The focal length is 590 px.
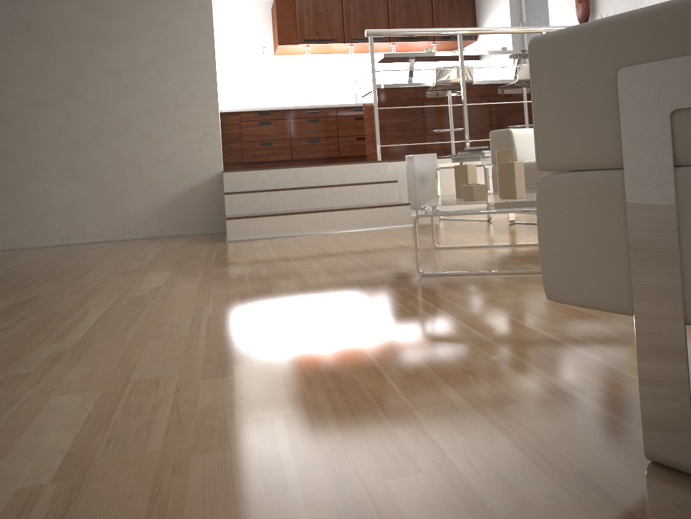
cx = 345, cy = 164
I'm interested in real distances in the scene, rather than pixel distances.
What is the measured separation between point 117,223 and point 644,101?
4101 mm

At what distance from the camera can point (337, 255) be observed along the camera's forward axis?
277 cm

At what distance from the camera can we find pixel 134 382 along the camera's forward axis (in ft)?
3.91

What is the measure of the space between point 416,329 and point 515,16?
252 inches

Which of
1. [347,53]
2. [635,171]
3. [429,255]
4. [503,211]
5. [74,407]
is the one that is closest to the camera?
[635,171]

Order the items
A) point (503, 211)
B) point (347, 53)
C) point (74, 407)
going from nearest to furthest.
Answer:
point (74, 407), point (503, 211), point (347, 53)

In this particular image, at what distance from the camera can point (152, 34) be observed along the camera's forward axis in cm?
434

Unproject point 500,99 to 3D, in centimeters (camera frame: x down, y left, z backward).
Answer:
(-70, -164, -627)

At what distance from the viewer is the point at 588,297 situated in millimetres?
804

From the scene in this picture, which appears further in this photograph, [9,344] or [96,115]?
[96,115]

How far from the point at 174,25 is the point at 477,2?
4871 mm

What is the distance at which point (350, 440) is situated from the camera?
0.87 m

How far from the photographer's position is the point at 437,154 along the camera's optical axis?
241 inches

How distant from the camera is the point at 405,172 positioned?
4706 mm

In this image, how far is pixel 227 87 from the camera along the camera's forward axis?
7.99 m

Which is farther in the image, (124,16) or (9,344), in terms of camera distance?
(124,16)

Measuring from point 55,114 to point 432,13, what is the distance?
5.22 m

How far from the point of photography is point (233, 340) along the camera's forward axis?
4.73 ft

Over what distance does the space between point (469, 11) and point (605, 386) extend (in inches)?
297

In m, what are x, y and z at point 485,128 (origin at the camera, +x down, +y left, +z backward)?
(-0.38, -1.48, -6.23)

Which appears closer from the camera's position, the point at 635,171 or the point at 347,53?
the point at 635,171

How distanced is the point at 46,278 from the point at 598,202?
2562 mm

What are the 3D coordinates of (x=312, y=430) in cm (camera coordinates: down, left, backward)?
(41, 5, -91)
